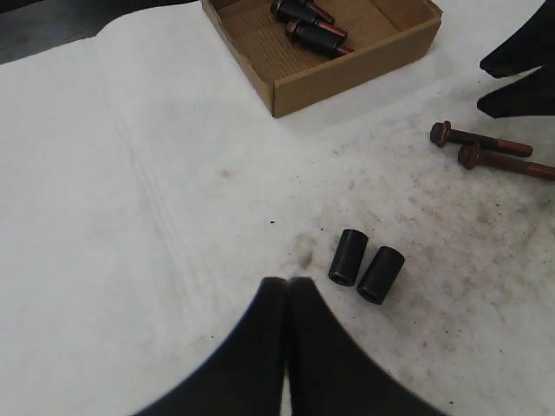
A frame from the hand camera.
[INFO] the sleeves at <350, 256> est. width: 1.7 centimeters
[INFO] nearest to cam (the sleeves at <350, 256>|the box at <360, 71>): The sleeves
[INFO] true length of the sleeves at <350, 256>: 3.6 centimeters
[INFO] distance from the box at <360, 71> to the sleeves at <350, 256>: 15.9 centimeters
